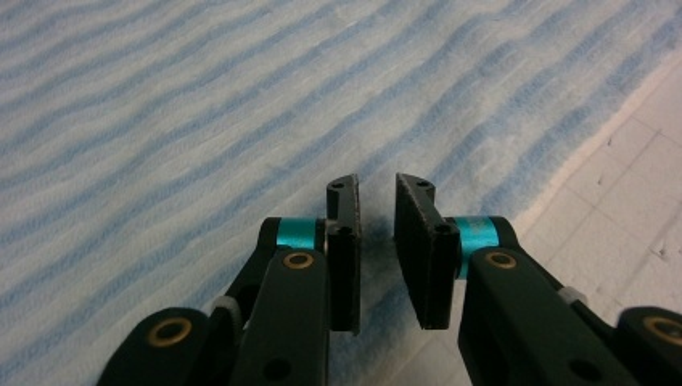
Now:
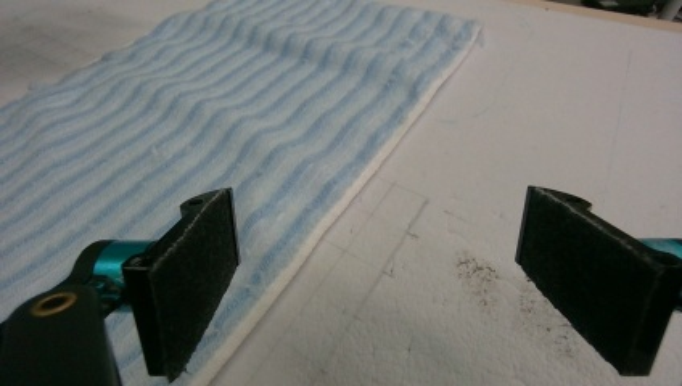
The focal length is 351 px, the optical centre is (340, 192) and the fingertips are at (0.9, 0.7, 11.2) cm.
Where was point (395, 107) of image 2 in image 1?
[661, 22]
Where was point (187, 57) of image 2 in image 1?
out of view
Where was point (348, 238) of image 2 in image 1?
[596, 191]
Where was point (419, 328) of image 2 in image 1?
out of view
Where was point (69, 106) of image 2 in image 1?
out of view
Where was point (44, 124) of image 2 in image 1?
out of view
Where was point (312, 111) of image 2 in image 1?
[541, 5]
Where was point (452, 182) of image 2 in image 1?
out of view
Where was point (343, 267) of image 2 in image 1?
[593, 229]
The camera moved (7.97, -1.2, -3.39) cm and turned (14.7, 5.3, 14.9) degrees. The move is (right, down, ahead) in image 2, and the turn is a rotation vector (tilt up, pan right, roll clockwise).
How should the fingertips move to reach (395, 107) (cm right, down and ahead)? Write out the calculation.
Same point in image 1: (661, 22)
Lens distortion: small
Corrected for the turn = (661, 22) rotated by (-14.7, -5.3, -14.9) degrees = (544, 71)
Parallax in x = 544 - 395 = 149 px
Pixels from centre = 544 - 340 = 204 px
Depth = (focal length · move right - pixels from centre · move ahead) / parallax = (351 · 7.97 - 204 · (-3.39)) / 149 = (2797.47 - (-691.56)) / 149 = 3489.03 / 149 = 23.4 cm
Right of the camera = (x - centre x) · depth / focal length = (395 - 340) · 23.4 / 351 = 3.7 cm
Down from the camera = (y - centre y) · depth / focal length = (107 - 192) · 23.4 / 351 = -5.7 cm
From the fingertips = (right, down, depth) - fingertips = (3.7, -5.7, 23.4) - (0.9, 0.7, 11.2) = (2.8, -6.4, 12.2) cm
Between the fingers? no
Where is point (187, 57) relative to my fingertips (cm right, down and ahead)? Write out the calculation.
Same point in image 1: out of view, so can't triangulate
Depth ≈ 28.8 cm
Right of the camera ≈ -12.7 cm
Down from the camera ≈ -11.2 cm
From the fingertips = (right, down, depth) - fingertips = (-12.7, -11.2, 28.8) - (0.9, 0.7, 11.2) = (-13.6, -11.9, 17.6) cm
Between the fingers? no
